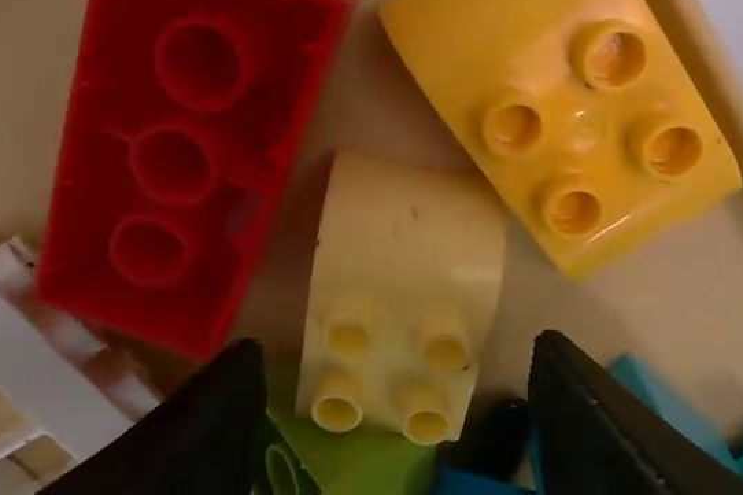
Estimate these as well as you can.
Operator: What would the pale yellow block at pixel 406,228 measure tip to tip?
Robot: 0.050m
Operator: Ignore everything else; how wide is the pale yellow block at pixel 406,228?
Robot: 0.032m
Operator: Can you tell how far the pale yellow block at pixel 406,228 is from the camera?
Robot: 0.091m
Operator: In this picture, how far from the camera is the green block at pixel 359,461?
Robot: 0.100m
